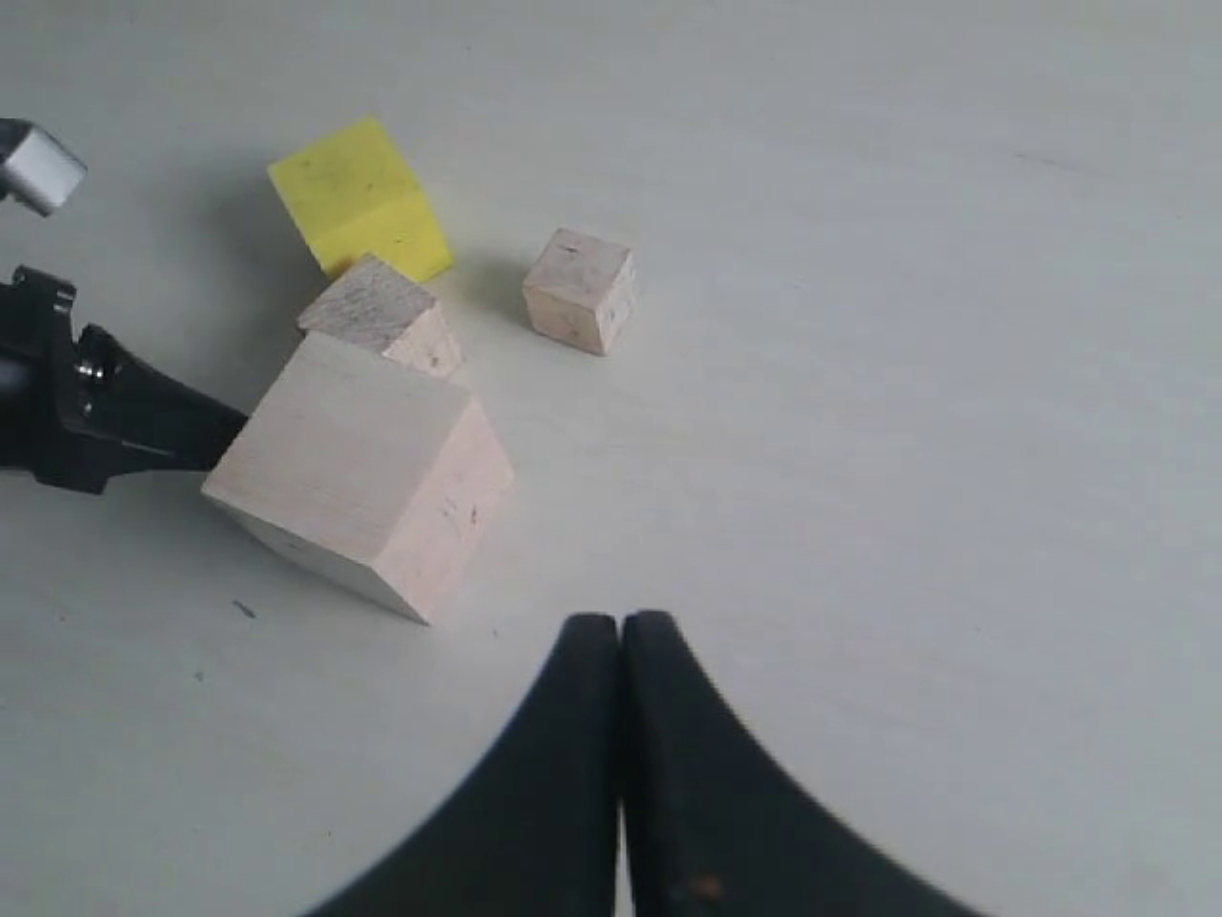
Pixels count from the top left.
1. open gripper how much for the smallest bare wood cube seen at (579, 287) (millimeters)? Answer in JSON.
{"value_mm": 55}
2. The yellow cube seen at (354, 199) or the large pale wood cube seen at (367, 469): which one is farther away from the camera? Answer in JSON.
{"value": "yellow cube"}
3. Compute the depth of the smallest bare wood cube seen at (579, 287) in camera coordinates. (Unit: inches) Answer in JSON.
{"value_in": 17.2}
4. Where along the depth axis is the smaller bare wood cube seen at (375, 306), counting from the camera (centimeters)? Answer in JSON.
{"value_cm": 42.6}
